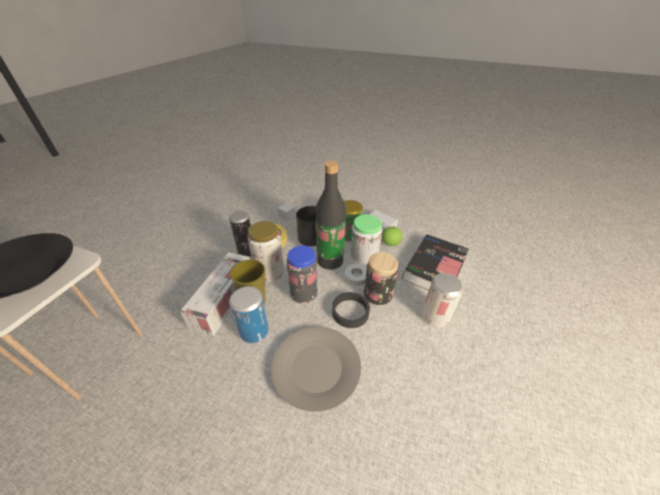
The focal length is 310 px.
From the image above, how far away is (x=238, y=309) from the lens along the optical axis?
618 mm

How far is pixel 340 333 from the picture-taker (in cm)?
69.7

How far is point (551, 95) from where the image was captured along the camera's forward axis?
7.174 feet

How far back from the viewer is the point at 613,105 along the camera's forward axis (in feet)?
6.633

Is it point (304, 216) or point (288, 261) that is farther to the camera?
point (304, 216)

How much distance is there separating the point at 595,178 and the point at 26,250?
1814mm

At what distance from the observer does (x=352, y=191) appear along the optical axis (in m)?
1.191

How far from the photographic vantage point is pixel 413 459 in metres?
0.532

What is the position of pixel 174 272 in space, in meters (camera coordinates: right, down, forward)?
(-0.428, 0.070, 0.858)

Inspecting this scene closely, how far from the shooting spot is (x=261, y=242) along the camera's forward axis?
2.430ft

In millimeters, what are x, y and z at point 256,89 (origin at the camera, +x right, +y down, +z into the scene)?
(-530, -1137, 2238)

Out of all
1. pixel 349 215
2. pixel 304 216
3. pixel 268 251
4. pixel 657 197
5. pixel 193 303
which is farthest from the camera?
pixel 657 197

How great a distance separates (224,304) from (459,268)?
60.8cm

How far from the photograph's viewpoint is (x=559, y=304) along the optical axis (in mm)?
786

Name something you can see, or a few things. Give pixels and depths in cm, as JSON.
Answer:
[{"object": "plate", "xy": [316, 368], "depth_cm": 64.9}, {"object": "jar", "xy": [365, 237], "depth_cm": 82.1}, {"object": "can", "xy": [250, 314], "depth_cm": 62.6}]

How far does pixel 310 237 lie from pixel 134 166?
0.931m

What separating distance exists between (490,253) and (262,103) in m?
1.681

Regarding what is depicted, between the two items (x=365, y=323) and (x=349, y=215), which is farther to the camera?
(x=349, y=215)
